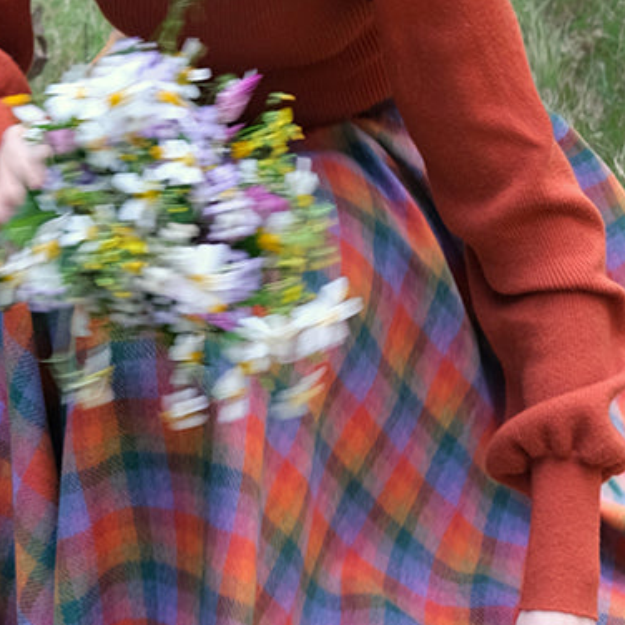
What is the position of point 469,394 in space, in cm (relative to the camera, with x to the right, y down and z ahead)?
(18, 9, 176)

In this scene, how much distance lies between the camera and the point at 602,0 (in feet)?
9.76

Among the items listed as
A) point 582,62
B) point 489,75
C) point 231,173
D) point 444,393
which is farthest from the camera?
point 582,62

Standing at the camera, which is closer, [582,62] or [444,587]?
[444,587]

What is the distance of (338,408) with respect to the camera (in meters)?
1.64

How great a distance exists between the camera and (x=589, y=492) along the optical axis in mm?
1496

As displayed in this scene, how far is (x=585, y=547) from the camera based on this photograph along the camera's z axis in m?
1.48

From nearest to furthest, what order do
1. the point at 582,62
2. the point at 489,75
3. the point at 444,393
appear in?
the point at 489,75
the point at 444,393
the point at 582,62

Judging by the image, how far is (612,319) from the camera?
1.53 meters

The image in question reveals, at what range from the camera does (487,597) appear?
1.76 meters

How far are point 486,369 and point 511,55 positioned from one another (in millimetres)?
449

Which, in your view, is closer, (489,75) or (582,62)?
(489,75)

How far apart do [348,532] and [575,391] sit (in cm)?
36

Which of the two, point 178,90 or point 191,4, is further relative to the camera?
point 191,4

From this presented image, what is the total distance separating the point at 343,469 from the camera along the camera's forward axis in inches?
65.9

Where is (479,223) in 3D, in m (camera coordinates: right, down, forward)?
(0.17, -0.09, 1.51)

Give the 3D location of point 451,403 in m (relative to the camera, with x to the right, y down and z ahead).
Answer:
(0.16, 0.10, 1.75)

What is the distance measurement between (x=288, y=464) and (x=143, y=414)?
16cm

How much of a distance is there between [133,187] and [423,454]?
0.72 meters

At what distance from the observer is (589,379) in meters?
1.48

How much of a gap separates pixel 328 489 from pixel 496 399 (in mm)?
249

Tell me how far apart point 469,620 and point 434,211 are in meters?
0.47

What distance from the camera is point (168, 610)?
5.33 feet
